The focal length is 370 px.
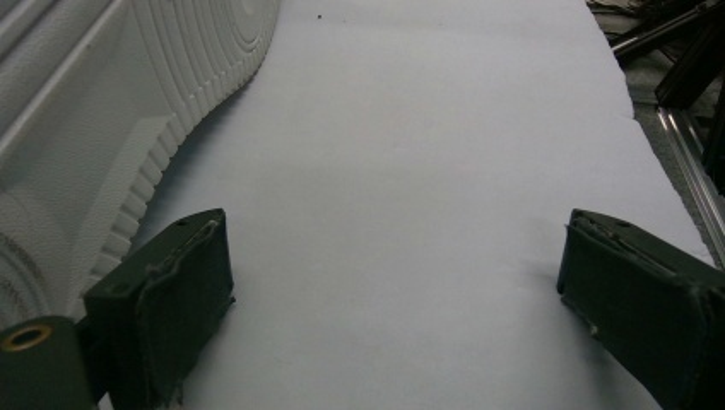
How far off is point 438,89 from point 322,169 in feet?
0.207

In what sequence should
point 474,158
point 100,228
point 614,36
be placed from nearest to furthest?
point 100,228 < point 474,158 < point 614,36

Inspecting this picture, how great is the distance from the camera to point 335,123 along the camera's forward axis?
140mm

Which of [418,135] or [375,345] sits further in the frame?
[418,135]

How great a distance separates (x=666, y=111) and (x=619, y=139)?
51.04 inches

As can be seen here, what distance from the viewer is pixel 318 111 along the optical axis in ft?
0.474

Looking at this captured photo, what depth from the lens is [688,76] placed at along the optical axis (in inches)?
41.02

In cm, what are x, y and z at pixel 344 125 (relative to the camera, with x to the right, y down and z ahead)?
(-0.6, -3.0, 13.9)

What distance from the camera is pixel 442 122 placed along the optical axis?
0.140m

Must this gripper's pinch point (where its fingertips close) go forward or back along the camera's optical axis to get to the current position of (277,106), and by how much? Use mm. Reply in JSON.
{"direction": "forward", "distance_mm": 34}

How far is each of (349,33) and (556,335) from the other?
0.509 ft

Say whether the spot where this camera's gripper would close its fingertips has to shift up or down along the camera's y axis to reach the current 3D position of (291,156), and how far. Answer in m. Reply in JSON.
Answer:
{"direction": "up", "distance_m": 0.023}

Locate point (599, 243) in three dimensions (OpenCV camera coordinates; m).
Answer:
(0.048, 0.008, 0.074)

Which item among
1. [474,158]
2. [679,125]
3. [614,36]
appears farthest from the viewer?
[614,36]

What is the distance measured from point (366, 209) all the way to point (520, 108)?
0.255ft

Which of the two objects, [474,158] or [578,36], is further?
[578,36]

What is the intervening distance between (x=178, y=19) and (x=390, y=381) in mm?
112

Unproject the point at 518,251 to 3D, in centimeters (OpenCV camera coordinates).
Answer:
(4.5, 1.4, 10.7)

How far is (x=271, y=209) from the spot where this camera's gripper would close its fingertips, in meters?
0.038

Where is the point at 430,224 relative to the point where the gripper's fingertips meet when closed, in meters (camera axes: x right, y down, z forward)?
(0.012, 0.000, 0.000)

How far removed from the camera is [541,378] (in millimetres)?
87

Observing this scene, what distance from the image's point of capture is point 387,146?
0.133 meters

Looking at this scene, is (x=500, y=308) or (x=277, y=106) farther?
(x=277, y=106)

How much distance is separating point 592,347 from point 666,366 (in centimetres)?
1.9

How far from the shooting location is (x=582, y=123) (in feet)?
0.457

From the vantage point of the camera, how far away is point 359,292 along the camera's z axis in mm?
100

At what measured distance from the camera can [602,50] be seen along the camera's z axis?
16.9 cm
